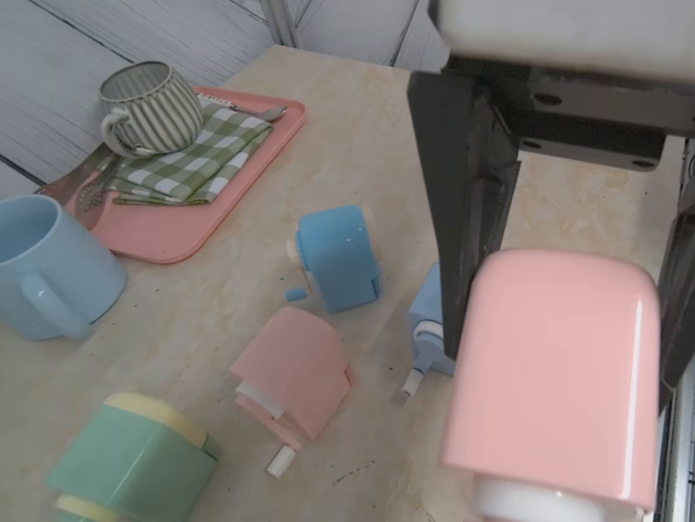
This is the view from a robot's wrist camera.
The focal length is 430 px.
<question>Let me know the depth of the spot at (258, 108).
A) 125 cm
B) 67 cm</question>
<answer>B</answer>
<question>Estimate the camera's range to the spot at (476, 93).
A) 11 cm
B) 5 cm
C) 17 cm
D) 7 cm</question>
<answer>A</answer>
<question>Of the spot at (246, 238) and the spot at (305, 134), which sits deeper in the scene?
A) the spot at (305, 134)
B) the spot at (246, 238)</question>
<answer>A</answer>
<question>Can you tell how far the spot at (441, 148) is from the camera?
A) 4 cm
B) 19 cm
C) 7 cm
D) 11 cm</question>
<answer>D</answer>
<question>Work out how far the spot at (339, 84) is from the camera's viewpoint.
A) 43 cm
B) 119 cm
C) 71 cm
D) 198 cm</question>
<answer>C</answer>
